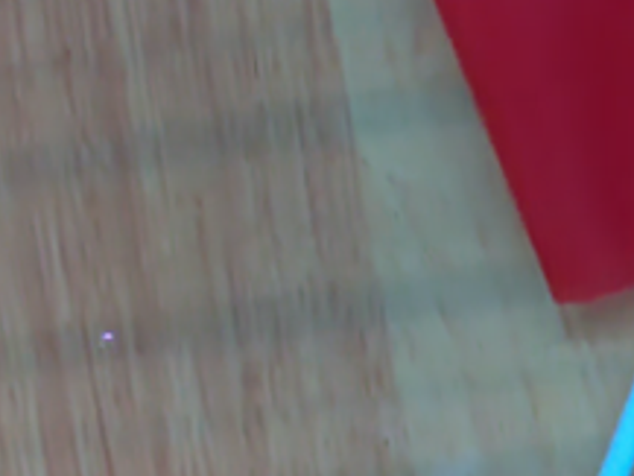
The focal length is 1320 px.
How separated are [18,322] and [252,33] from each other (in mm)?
81

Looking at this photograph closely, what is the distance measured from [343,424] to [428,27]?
8.6 centimetres

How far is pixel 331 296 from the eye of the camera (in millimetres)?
282

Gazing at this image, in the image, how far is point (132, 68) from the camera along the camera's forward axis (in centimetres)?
28.7

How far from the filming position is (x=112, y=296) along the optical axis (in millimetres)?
295

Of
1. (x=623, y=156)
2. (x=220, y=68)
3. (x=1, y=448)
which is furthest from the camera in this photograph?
(x=1, y=448)

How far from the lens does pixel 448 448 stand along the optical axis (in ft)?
0.92

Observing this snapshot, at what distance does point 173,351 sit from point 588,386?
89mm

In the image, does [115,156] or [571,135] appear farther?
[115,156]

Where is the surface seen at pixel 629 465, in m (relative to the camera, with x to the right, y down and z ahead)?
(0.064, 0.048, 0.269)

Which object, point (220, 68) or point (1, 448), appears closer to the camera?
point (220, 68)

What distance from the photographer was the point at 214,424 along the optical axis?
0.29 m

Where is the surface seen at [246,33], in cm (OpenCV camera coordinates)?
(-1.4, -4.2, 28.0)

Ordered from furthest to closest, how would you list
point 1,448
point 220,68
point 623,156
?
point 1,448 > point 220,68 > point 623,156

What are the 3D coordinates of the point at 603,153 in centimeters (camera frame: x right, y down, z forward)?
(5.7, -1.7, 26.1)

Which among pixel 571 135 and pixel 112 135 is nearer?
pixel 571 135

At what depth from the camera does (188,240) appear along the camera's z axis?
11.36 inches

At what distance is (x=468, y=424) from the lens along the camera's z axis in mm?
278

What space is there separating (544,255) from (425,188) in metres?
0.03

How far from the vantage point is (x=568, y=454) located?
10.75 inches

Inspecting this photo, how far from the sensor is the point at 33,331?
11.82 inches

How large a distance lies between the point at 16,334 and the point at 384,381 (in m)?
0.08

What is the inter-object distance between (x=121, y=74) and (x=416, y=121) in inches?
2.48
